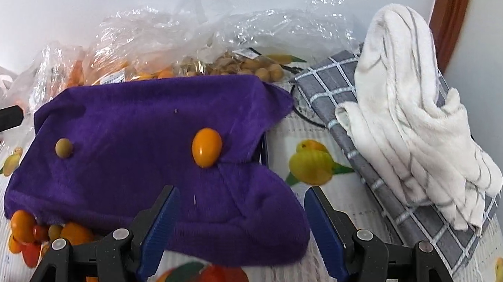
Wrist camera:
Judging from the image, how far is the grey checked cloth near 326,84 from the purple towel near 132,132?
26.0 centimeters.

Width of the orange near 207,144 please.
3.1 centimeters.

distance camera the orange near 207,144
22.5 centimeters.

